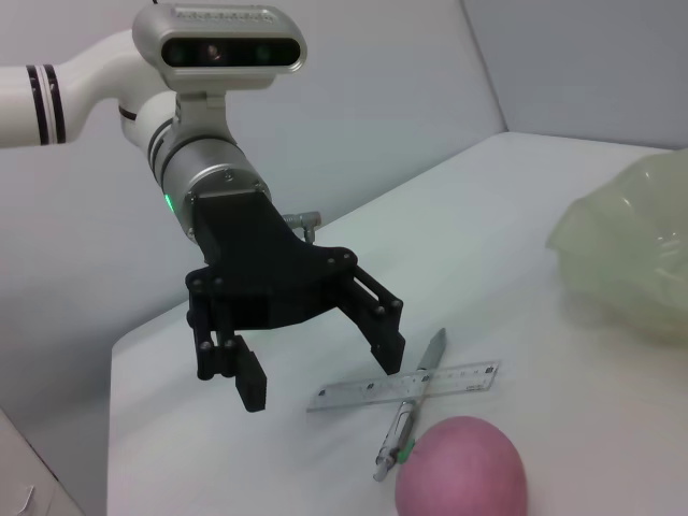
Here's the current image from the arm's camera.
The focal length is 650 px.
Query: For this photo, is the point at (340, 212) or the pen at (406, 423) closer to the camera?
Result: pen at (406, 423)
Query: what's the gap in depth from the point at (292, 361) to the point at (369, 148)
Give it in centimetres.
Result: 30.1
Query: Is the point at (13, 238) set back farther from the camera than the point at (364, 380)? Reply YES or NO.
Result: YES
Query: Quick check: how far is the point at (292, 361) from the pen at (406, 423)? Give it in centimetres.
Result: 18.0
